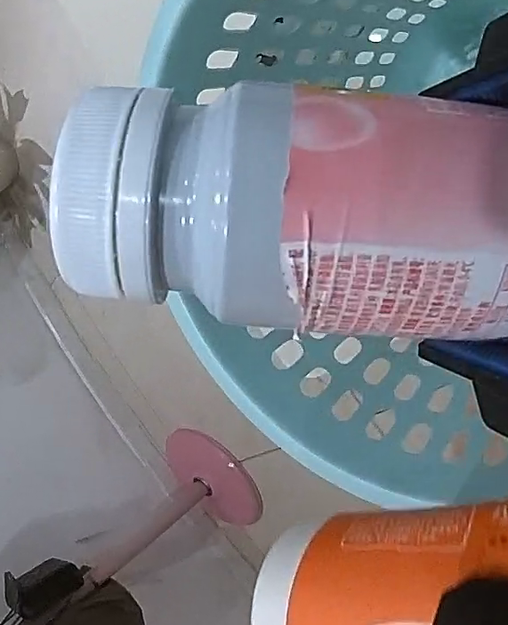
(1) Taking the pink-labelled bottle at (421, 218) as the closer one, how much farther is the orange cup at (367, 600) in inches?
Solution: 1.4 inches.
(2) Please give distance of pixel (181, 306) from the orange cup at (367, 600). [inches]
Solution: 7.2 inches.
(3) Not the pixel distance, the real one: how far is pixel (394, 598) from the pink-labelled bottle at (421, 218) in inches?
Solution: 3.5 inches.
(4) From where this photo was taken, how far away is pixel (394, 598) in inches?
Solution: 4.4 inches.
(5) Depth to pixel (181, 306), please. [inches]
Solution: 10.7 inches.
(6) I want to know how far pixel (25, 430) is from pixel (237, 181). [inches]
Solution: 68.8 inches.
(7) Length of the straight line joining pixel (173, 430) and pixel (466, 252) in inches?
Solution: 66.5 inches.
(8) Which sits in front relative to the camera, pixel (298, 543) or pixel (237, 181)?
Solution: Pixel (237, 181).
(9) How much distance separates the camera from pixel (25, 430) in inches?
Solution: 63.7 inches.
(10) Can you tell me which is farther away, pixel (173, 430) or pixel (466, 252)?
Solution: Pixel (173, 430).
